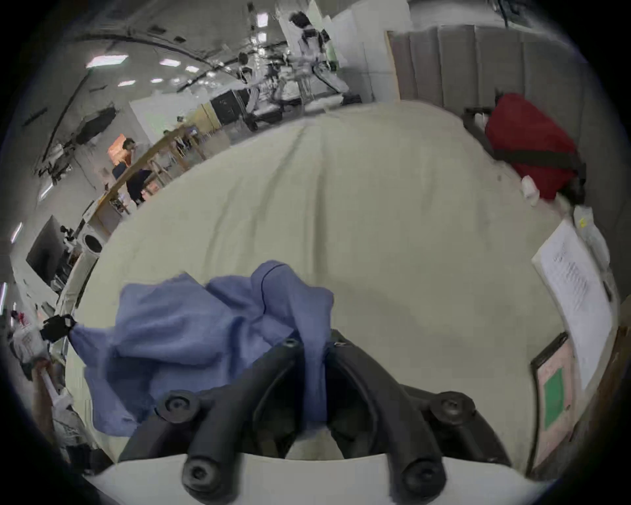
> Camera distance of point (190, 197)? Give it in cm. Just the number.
45.9
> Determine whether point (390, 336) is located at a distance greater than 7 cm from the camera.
yep
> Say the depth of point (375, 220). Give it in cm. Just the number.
21.5
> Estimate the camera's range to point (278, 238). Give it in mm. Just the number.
241
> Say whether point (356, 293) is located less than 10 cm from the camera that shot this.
nope
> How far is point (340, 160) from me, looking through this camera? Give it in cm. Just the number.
32.7
